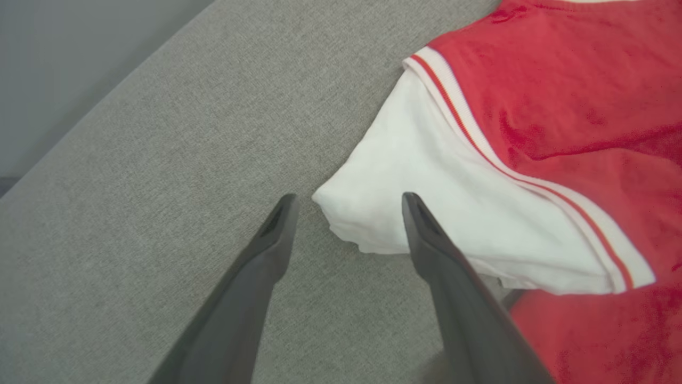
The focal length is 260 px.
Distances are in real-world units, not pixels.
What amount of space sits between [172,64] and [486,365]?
203 mm

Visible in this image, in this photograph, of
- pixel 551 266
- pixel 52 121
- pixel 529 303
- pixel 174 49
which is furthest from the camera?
pixel 52 121

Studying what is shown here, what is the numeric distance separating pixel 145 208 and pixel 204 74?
8.5cm

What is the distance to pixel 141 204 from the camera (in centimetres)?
14.5

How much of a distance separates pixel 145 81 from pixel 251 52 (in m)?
0.071

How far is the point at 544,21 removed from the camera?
14.0cm

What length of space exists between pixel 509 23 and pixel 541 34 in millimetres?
19

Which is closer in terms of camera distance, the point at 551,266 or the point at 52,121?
the point at 551,266

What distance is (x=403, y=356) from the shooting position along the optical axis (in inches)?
5.47

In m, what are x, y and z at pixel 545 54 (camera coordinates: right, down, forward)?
(0.114, -0.071, 0.140)

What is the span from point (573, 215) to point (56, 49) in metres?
0.463

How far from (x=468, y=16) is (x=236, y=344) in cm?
18.9

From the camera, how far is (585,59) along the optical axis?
13.8cm

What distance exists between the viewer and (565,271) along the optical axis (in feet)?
0.372

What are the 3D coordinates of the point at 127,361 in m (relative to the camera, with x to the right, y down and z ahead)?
(-0.122, 0.102, 0.140)

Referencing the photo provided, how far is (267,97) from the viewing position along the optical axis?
147 millimetres

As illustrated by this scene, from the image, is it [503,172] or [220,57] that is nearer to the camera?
[503,172]

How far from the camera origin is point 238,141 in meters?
0.145

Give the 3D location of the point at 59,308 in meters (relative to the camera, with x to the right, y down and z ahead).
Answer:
(-0.167, 0.074, 0.143)

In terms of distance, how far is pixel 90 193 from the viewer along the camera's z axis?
149 mm

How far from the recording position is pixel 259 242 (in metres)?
0.082

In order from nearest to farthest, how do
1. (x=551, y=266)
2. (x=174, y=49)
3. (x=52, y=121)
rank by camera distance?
(x=551, y=266) → (x=174, y=49) → (x=52, y=121)

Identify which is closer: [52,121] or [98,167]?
[98,167]
